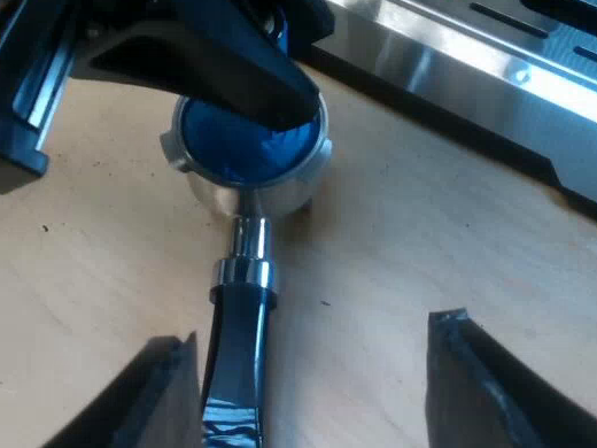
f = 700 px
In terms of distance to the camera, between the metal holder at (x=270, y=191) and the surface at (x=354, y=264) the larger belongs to the surface at (x=354, y=264).
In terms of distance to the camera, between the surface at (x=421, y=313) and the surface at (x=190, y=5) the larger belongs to the surface at (x=421, y=313).
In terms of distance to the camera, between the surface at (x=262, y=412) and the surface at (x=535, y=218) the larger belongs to the surface at (x=535, y=218).
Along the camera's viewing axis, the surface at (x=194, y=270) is 30.5 centimetres out.
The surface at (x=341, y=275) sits 30.3 centimetres from the camera.
